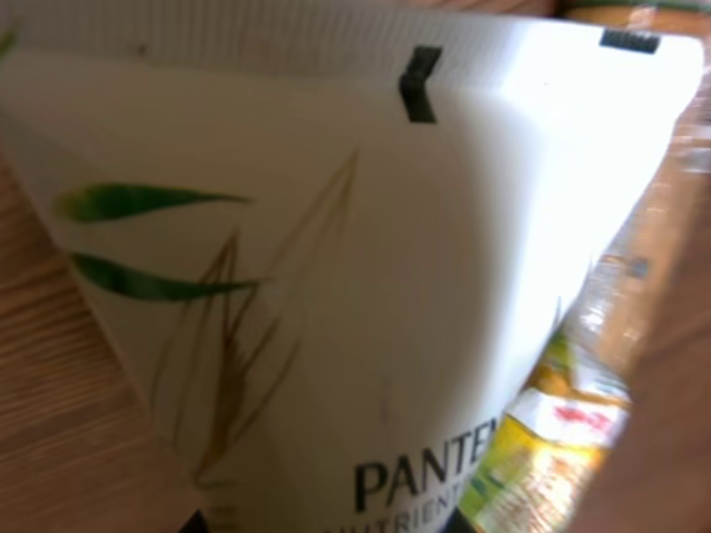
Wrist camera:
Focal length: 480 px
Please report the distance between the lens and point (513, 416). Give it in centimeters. ~19.7 cm
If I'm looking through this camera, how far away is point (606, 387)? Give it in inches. ~7.9 in
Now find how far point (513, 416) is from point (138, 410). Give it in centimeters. ~17.7 cm
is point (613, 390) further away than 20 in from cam no
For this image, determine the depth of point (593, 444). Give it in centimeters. ~20.0 cm
